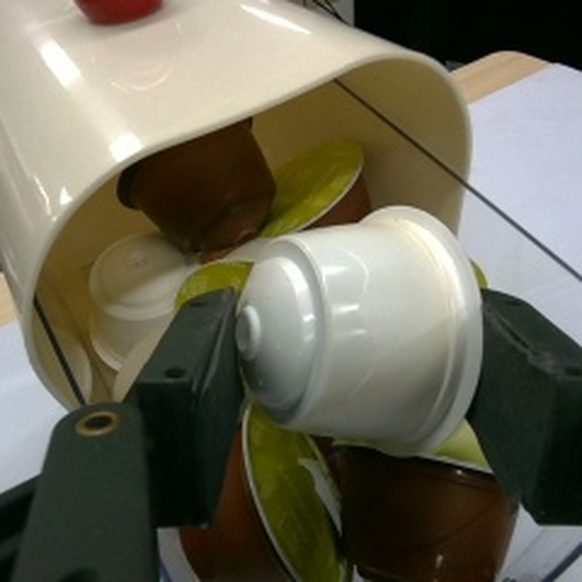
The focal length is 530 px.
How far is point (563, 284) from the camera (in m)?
0.33
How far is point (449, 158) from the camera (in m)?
0.16
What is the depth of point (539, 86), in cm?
51.7
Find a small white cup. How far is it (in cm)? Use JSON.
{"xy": [360, 314], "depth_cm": 8.6}
